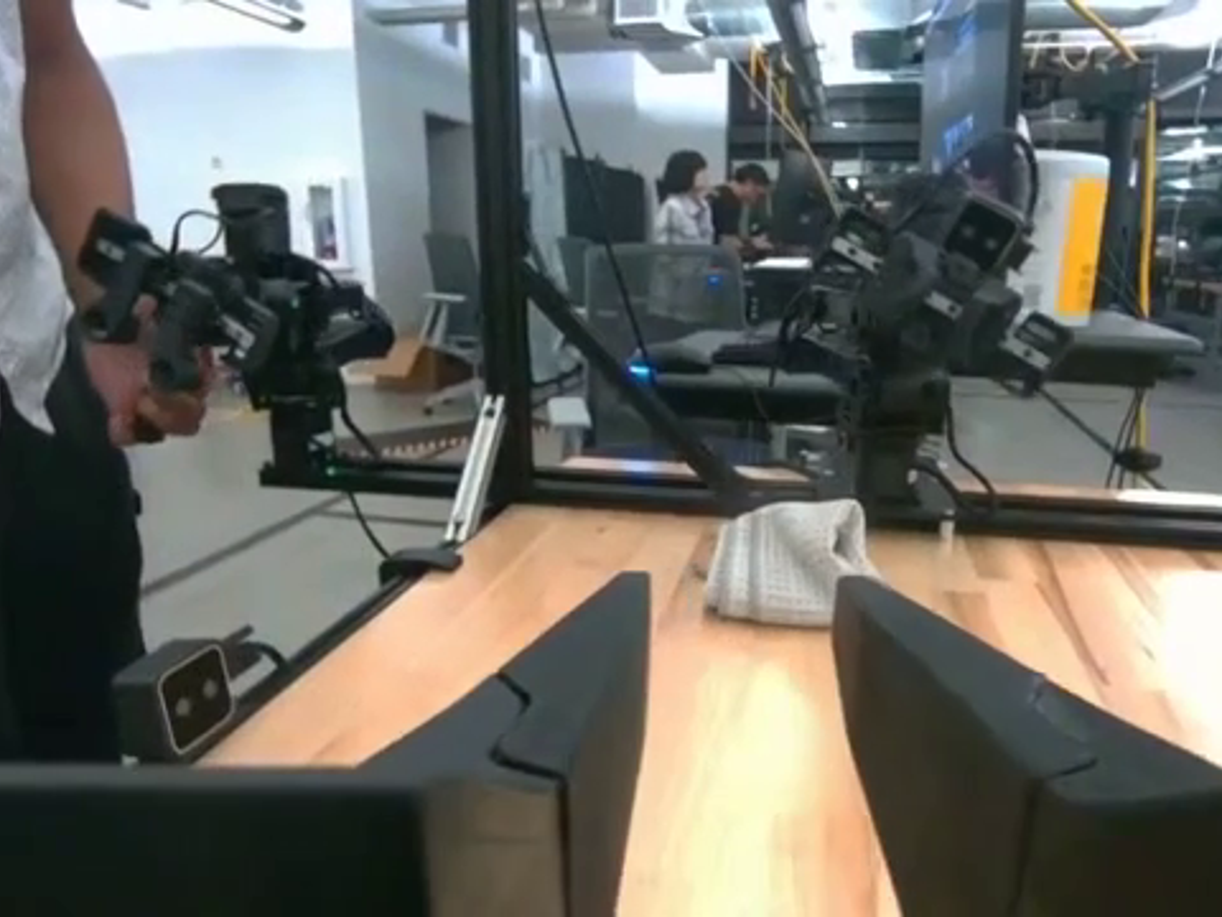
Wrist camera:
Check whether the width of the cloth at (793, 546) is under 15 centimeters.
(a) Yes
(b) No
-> a
